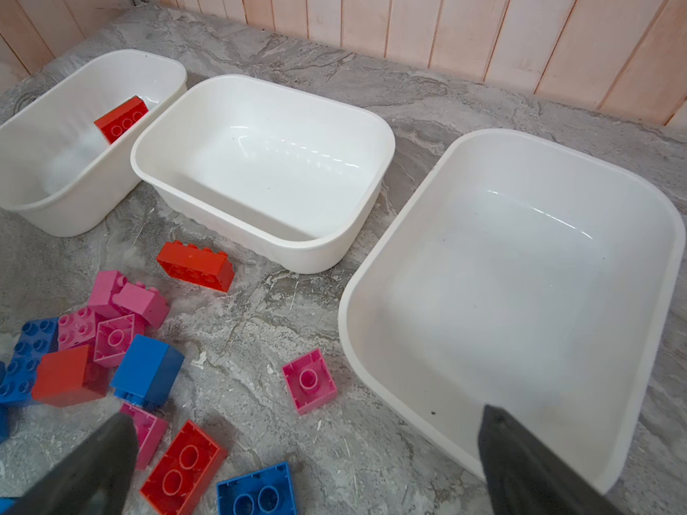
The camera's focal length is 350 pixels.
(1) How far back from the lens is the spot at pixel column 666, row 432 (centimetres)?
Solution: Roughly 26.8 centimeters.
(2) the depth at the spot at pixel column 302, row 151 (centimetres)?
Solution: Roughly 39.4 centimeters.
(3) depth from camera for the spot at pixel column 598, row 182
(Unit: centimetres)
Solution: Roughly 30.4 centimeters.
